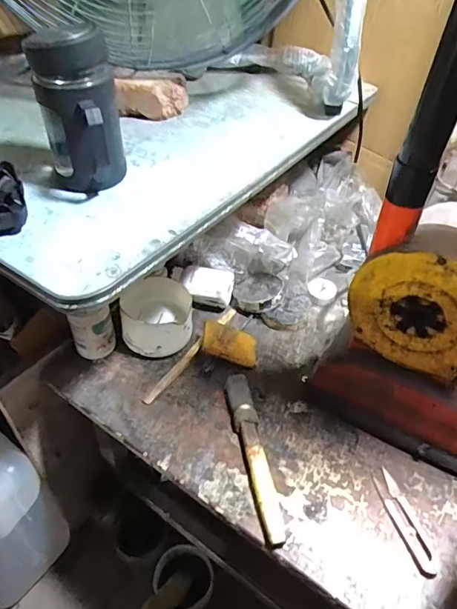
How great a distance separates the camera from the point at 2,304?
542 mm

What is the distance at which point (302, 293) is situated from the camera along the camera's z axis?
650 millimetres

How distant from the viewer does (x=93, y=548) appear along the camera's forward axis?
2.390ft

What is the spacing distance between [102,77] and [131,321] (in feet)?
0.86

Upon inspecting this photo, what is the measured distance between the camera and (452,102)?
323 mm

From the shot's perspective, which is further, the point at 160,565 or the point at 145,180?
the point at 160,565

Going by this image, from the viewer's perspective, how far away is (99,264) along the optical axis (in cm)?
40.6

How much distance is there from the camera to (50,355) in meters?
0.56

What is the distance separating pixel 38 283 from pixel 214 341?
23.2cm

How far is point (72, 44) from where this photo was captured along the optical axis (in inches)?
15.99

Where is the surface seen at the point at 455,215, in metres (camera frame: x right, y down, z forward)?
(0.224, -0.088, 0.446)

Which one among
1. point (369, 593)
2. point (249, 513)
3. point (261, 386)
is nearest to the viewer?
point (369, 593)

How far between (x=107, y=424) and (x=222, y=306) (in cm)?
21.8

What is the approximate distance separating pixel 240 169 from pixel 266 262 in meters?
0.14

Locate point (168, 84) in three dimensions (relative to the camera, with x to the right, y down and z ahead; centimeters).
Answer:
(-8.2, -29.8, 61.5)

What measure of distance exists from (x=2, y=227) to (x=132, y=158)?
0.621ft

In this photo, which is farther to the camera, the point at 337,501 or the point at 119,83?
the point at 119,83

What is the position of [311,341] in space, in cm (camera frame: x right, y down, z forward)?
(11.0, 5.0, 60.2)

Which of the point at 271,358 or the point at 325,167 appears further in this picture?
the point at 325,167

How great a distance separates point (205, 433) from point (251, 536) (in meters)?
0.12

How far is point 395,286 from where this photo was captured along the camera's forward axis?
0.41 metres

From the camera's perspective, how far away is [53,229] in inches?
17.60

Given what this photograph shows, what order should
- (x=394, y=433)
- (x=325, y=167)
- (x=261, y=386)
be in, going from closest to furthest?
(x=394, y=433) < (x=261, y=386) < (x=325, y=167)
